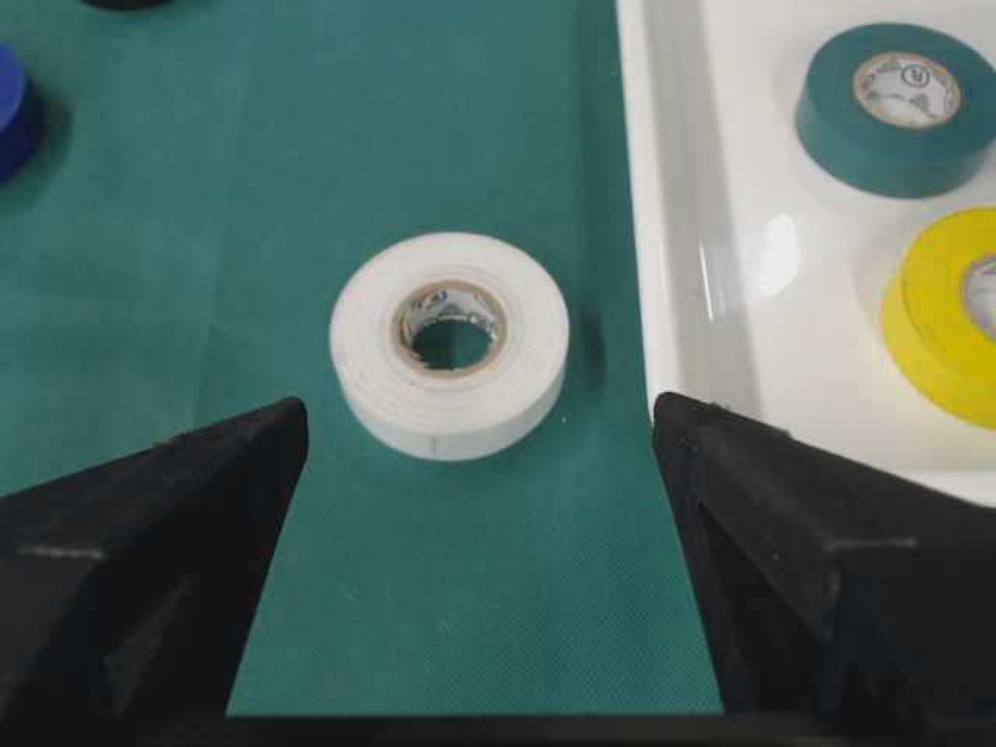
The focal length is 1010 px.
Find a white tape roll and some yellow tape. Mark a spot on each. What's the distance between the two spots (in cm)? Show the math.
White tape roll: pixel (461, 413), depth ≈ 30.2 cm
Yellow tape: pixel (942, 350), depth ≈ 30.9 cm
Difference in the image plane ≈ 14.8 cm
Depth difference = 30.9 - 30.2 = 0.7 cm
Straight-line distance = √(difference in the image plane² + depth difference²) = √(14.8² + 0.7²) = 14.8 cm
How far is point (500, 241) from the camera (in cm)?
33.3
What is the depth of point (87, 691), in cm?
9.3
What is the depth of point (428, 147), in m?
0.379
